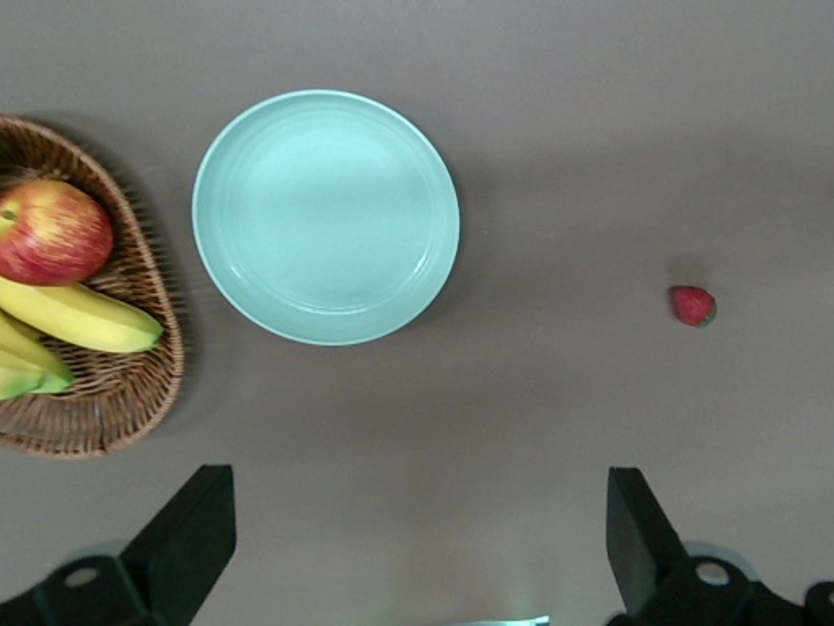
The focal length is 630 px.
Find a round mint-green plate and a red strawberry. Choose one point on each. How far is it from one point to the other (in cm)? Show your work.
Round mint-green plate: pixel (329, 219), depth ≈ 49.3 cm
Red strawberry: pixel (694, 307), depth ≈ 50.8 cm
Offset in the image plane ≈ 29.9 cm
Depth offset = 50.8 - 49.3 = 1.5 cm
Total distance = √(offset in the image plane² + depth offset²) = √(29.9² + 1.5²) = 29.9 cm
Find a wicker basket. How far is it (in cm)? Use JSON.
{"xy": [119, 396], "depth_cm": 52.1}
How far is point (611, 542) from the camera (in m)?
0.145
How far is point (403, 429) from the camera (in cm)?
55.5
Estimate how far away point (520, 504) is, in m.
0.584
